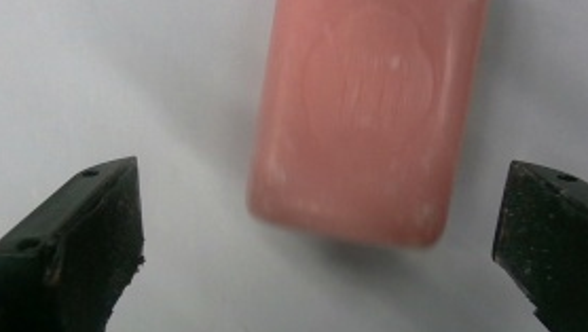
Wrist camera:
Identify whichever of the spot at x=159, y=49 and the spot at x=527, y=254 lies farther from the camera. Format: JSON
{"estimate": "spot at x=159, y=49"}
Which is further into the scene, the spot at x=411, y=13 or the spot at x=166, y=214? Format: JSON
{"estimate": "spot at x=166, y=214"}
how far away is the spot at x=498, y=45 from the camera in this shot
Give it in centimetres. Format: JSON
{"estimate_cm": 14.5}
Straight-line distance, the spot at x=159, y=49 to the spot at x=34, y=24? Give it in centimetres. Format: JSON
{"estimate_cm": 4.4}
